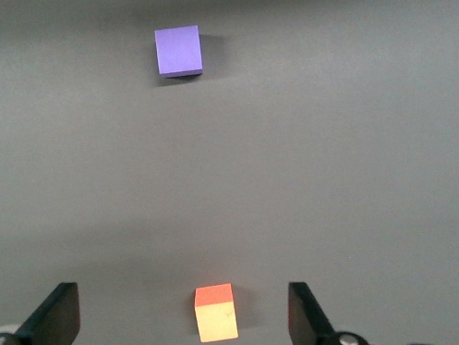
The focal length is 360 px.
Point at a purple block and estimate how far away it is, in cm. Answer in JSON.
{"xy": [177, 44], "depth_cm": 50.3}
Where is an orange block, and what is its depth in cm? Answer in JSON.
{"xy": [214, 303], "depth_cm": 55.6}
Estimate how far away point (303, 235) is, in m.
0.596
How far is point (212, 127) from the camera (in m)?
0.571
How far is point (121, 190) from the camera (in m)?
0.590
